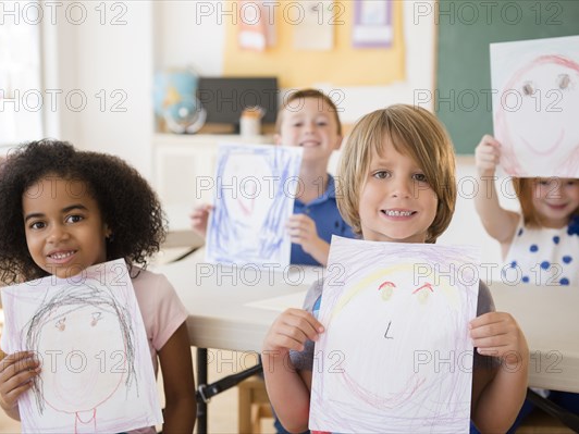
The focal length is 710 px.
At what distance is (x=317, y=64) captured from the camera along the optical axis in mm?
4673

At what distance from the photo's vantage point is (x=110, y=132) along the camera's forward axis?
5166 mm

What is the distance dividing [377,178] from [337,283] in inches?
7.0

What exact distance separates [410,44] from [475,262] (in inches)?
142

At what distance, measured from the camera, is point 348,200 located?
3.69 ft

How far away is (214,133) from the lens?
4.91 m

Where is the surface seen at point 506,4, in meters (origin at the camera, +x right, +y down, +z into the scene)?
(1.12, -1.10, 3.64)

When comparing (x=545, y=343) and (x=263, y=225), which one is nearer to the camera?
(x=545, y=343)

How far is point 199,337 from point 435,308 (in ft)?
1.52

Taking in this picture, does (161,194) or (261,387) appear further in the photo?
(161,194)

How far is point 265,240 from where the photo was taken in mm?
1694

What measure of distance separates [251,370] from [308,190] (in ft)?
1.78

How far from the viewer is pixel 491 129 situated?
3781mm

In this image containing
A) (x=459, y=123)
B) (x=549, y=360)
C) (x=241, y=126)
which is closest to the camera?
(x=549, y=360)

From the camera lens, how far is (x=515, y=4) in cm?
361

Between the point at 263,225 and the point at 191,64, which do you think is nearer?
the point at 263,225

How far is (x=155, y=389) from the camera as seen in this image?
111cm

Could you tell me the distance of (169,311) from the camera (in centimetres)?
119

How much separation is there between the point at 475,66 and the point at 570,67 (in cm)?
238

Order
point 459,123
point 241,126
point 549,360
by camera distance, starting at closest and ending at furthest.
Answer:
point 549,360
point 459,123
point 241,126

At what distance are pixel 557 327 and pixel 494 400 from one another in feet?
0.91

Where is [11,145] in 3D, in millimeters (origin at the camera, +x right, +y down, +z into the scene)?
(-1812, -468, 4640)

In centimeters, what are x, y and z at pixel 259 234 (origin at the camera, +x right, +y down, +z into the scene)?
(-7, 4, 170)
